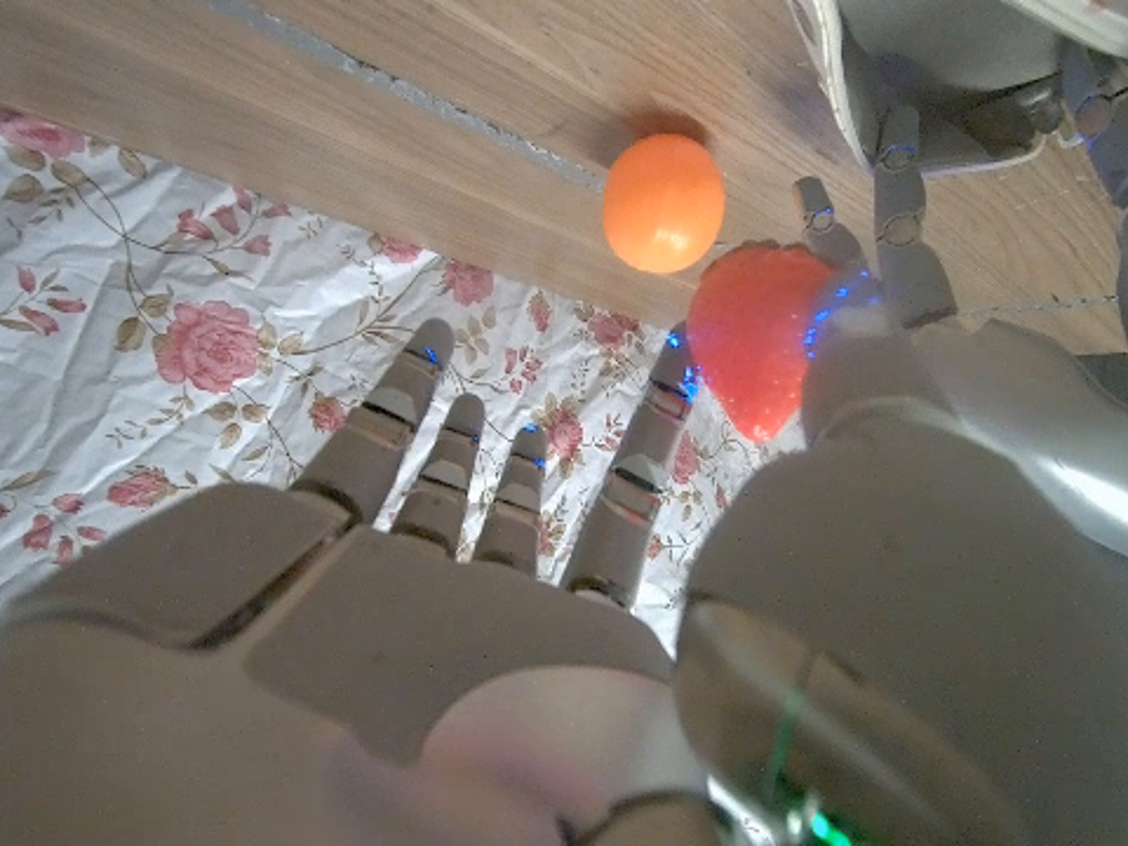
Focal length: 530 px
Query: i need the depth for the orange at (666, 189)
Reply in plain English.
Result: Approximately 29.7 centimetres.
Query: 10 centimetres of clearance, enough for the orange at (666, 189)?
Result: yes
